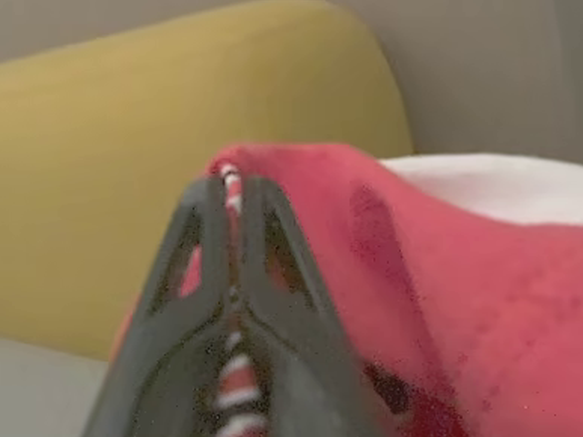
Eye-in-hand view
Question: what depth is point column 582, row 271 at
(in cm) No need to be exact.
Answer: 9 centimetres

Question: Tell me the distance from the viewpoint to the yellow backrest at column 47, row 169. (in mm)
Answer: 865 millimetres

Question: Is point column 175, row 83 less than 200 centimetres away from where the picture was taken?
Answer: Yes

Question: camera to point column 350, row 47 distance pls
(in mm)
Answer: 818 millimetres

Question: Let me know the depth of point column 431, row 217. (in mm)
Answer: 106 millimetres

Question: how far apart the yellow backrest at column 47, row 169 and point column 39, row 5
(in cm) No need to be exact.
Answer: 51 centimetres

